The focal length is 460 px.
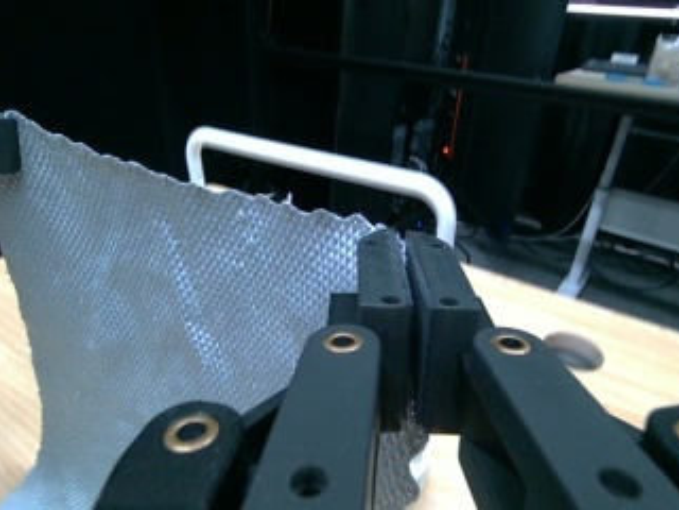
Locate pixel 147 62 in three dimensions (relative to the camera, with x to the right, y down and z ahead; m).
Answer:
(-0.534, -0.536, 1.305)

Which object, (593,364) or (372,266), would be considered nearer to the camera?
(372,266)

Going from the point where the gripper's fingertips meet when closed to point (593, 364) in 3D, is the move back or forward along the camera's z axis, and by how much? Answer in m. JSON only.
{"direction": "forward", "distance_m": 0.260}

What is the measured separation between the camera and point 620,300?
1.536 metres

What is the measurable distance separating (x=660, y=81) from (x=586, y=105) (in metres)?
0.263

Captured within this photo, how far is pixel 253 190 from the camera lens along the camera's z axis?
1.631 meters

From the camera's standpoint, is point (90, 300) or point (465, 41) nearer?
point (90, 300)

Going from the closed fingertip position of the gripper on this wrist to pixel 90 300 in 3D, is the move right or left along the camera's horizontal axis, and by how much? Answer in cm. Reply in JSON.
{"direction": "left", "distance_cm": 11.8}

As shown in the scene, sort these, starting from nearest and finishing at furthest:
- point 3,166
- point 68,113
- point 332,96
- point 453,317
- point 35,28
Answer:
point 453,317 → point 3,166 → point 35,28 → point 68,113 → point 332,96

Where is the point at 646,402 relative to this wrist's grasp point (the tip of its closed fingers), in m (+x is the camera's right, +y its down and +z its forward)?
(0.218, 0.103, 0.223)

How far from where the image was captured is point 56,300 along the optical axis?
0.203 meters

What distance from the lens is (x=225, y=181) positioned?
5.413 ft

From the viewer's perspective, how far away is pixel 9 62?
42.53 inches

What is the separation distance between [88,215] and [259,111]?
140.4 cm

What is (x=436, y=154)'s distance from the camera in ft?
6.671

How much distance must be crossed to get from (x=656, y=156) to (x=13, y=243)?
1866 millimetres

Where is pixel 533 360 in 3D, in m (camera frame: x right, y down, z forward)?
(0.029, 0.015, 0.066)

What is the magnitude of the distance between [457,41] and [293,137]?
841 mm

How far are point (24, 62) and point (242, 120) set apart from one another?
0.599 m

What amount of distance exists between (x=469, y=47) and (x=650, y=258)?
112.0 centimetres

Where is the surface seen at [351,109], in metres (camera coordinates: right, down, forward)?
(0.041, -0.485, 1.536)

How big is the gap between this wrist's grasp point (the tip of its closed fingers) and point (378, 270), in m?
0.021

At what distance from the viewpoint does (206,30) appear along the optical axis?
138.3 centimetres

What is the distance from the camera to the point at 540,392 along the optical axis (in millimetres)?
60

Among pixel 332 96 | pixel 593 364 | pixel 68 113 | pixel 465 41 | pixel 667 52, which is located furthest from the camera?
pixel 465 41

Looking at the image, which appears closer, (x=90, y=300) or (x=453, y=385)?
(x=453, y=385)

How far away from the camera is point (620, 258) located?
1.783 metres
